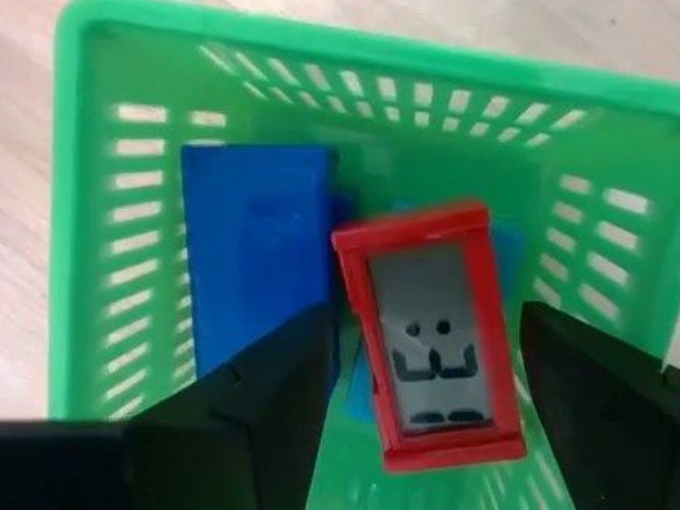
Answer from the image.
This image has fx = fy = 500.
| the green tray at (131, 188) forward separation from fingertips along the gripper's pointing direction | 1 cm |
| the blue flat block at (254, 249) left-right offset from the fingertips | left: 4 cm |
| offset from gripper axis to the green tray at (131, 188) | left: 7 cm, then up: 3 cm |
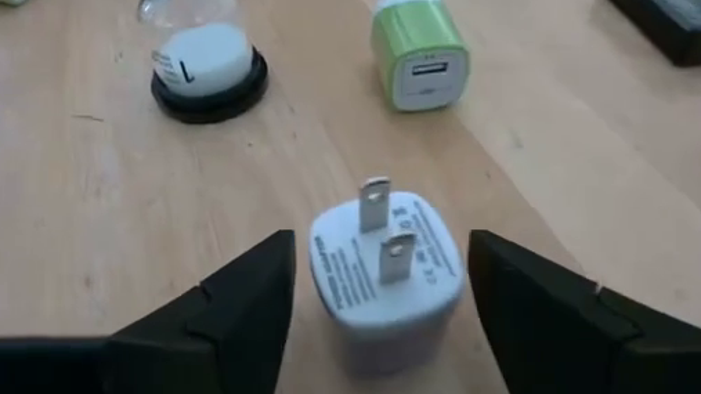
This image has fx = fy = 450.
| the green-and-white adapter at (419, 51) forward separation from fingertips along the gripper's pointing direction | 6 cm |
| the black flat block at (687, 10) left-right offset from the fingertips | right: 13 cm |
| offset from gripper axis to the green-and-white adapter at (419, 51) | right: 2 cm, then up: 4 cm |
